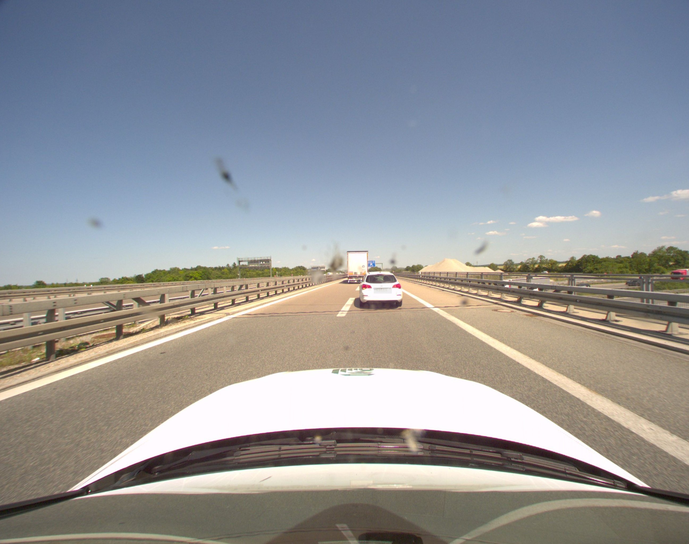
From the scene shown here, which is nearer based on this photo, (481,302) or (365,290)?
(365,290)

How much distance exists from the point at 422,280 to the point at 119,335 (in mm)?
28222

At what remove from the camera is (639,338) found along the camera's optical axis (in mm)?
5176

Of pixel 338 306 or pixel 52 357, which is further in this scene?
pixel 338 306

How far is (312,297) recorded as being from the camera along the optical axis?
14958 mm

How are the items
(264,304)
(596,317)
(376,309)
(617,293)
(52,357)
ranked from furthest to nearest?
1. (264,304)
2. (376,309)
3. (596,317)
4. (617,293)
5. (52,357)

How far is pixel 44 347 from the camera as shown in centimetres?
593

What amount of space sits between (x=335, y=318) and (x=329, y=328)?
5.11 feet

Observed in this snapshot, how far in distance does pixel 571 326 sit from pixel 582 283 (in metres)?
3.11

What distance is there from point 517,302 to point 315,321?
8263mm

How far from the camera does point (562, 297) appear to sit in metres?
8.01

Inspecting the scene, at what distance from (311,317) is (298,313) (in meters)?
0.97

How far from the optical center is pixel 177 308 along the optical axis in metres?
7.55

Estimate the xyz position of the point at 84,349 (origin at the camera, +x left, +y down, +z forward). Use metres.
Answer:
(5.51, 1.63, 5.36)

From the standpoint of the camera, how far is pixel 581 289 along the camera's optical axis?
7.46 metres

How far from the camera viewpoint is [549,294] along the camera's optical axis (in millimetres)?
8521

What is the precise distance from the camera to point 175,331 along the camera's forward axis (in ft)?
22.2

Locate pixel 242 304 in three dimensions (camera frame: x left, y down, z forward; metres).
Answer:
(4.90, 1.54, 11.77)

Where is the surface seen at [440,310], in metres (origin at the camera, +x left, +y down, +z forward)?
(-3.31, 1.45, 9.38)

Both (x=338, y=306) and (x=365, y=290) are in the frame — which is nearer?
(x=365, y=290)

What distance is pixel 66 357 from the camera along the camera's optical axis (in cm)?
489

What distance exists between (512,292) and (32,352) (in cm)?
1465

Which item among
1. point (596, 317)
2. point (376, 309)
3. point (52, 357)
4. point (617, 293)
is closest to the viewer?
point (52, 357)
